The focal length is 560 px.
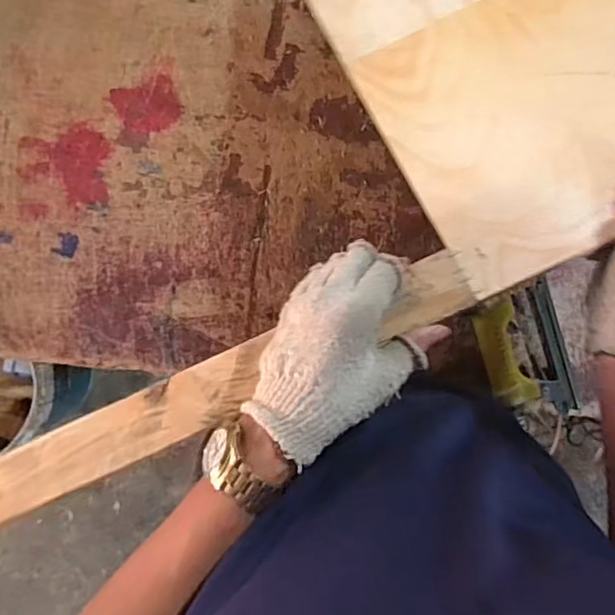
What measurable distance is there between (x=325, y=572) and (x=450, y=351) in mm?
409

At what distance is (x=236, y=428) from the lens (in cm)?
38.3

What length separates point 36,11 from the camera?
2.211 feet

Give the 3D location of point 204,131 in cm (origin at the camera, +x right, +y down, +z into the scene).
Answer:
(-12.4, -22.4, 67.8)

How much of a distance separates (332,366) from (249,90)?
17.68 inches

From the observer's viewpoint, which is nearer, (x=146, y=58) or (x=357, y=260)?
(x=357, y=260)

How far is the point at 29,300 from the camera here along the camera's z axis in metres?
0.695

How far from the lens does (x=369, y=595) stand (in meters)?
0.288

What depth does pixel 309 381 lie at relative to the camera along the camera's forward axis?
363mm

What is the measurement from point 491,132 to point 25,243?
1.805 ft

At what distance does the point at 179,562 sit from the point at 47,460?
0.148 metres

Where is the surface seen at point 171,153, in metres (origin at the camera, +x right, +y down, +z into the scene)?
(-0.164, -0.195, 0.681)

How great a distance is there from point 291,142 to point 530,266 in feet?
1.255

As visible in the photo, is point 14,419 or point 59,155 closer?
point 59,155

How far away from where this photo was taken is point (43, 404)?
3.748 feet

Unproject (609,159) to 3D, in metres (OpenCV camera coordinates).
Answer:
(0.234, -0.115, 0.396)

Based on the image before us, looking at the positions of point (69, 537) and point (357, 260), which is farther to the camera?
point (69, 537)

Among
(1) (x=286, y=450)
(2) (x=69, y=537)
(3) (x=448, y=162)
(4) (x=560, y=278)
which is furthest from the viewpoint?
(2) (x=69, y=537)

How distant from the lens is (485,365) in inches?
25.78

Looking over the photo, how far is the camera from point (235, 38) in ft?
2.211

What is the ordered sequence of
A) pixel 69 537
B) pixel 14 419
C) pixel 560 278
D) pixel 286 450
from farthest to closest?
pixel 69 537 → pixel 14 419 → pixel 560 278 → pixel 286 450

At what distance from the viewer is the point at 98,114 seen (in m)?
0.680

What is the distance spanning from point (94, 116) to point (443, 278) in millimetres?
503
